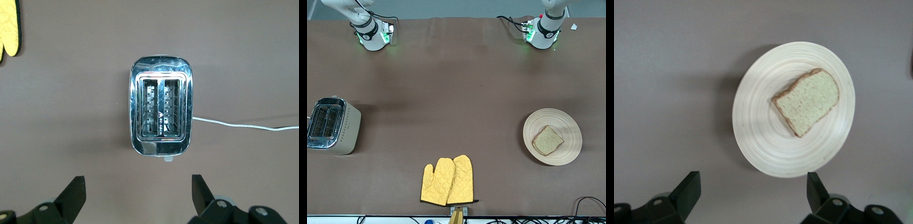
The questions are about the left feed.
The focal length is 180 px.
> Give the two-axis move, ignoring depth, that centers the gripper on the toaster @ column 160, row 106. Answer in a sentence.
Adjust 0.036m to the right and 0.042m up.
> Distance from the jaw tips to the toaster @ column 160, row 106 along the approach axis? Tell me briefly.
Approximately 0.279m.
